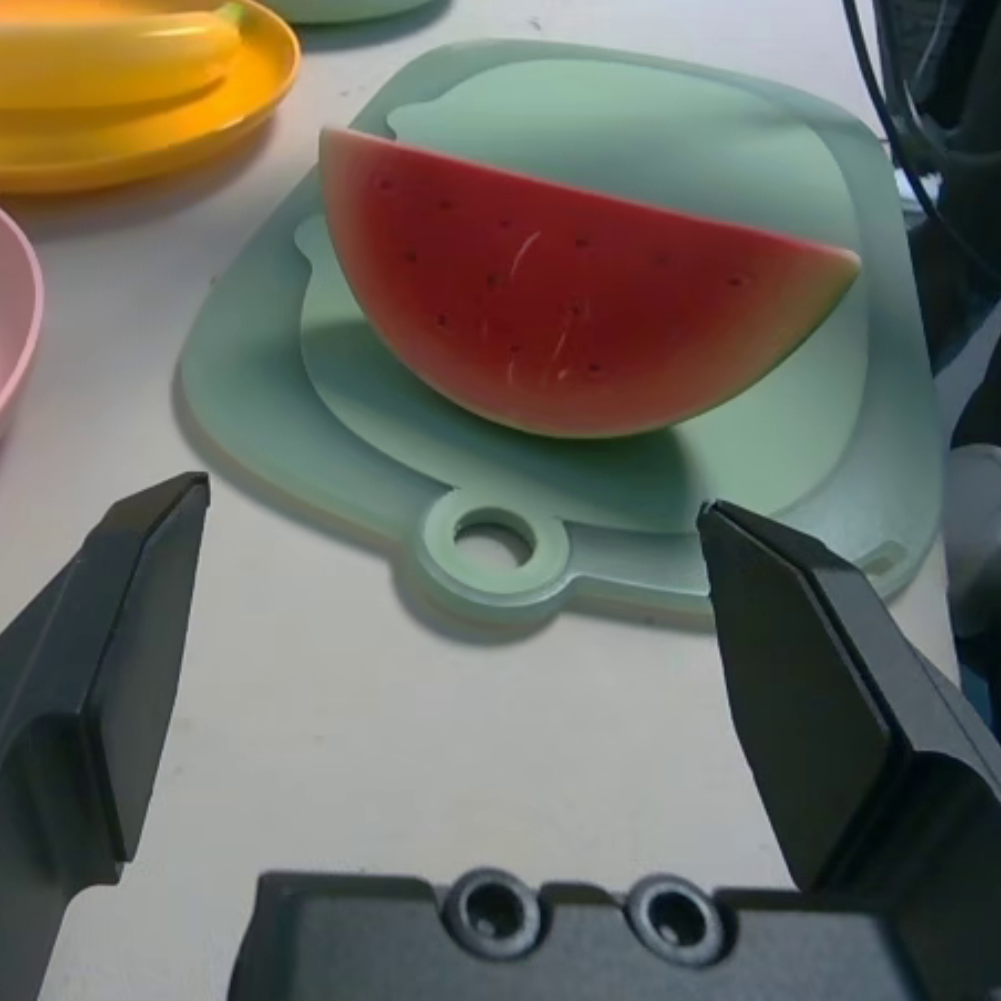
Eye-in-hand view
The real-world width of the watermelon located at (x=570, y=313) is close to 61 millimetres.
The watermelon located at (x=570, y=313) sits 213 millimetres from the camera.
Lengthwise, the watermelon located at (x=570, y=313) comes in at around 115 millimetres.
